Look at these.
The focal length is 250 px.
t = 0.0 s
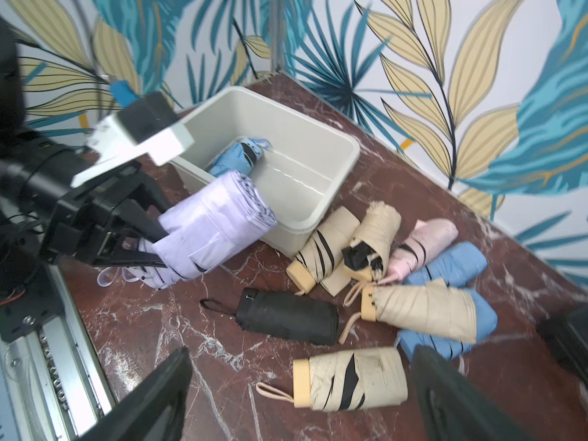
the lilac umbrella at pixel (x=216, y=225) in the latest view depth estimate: 23.3 centimetres
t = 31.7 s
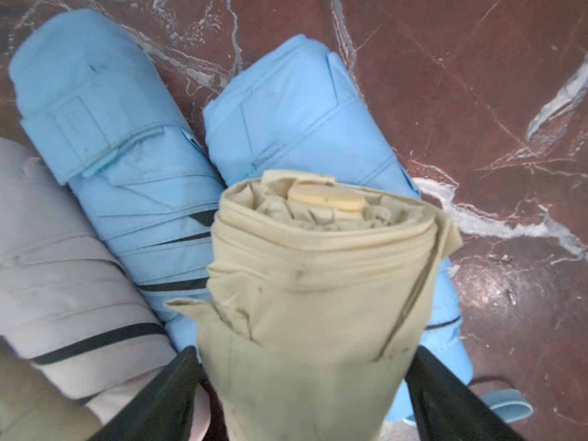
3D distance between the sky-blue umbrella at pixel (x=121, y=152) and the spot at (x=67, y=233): 3.9 centimetres
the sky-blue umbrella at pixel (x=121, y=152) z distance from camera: 10.8 centimetres
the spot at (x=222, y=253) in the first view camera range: 24.4 centimetres
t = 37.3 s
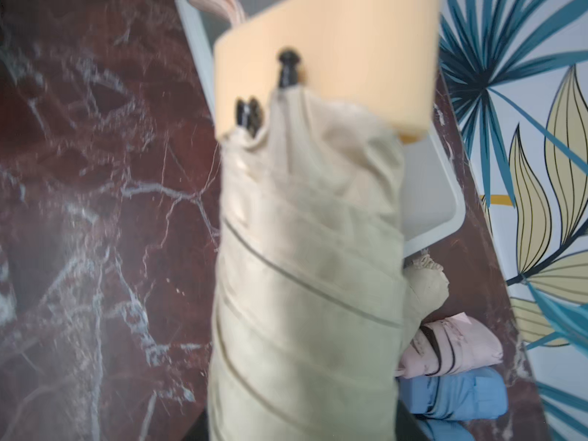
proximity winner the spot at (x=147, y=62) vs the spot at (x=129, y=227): the spot at (x=129, y=227)
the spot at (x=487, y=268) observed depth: 43.8 centimetres
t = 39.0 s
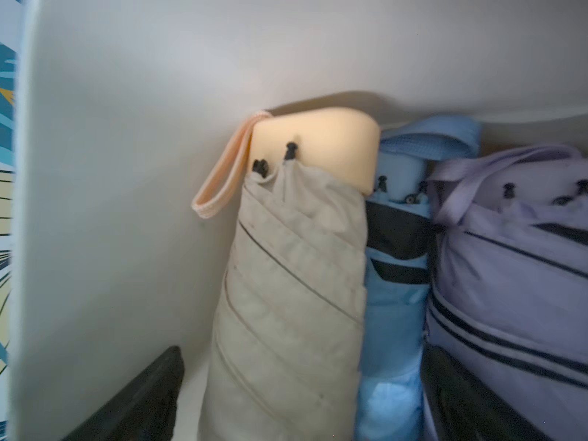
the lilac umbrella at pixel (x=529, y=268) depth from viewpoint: 8.2 centimetres
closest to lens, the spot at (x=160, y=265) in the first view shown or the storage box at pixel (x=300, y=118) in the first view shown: the spot at (x=160, y=265) in the first view shown
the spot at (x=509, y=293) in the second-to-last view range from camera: 46.7 centimetres
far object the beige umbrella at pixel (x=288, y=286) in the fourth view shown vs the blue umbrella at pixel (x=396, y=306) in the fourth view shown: the blue umbrella
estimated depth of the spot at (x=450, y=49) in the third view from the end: 12.8 centimetres
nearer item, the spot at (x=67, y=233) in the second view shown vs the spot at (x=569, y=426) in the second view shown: the spot at (x=67, y=233) in the second view shown
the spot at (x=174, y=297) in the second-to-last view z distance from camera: 28.7 centimetres
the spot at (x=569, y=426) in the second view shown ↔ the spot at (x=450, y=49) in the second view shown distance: 20.0 centimetres
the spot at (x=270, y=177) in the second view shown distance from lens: 7.9 centimetres
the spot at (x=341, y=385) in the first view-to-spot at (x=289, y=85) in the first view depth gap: 44.7 centimetres
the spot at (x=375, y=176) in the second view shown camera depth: 9.6 centimetres
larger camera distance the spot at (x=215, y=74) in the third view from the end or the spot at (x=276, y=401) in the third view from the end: the spot at (x=215, y=74) in the third view from the end
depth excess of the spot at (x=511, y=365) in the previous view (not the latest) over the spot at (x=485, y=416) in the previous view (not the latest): 7.6 centimetres
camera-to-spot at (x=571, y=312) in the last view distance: 7.6 centimetres
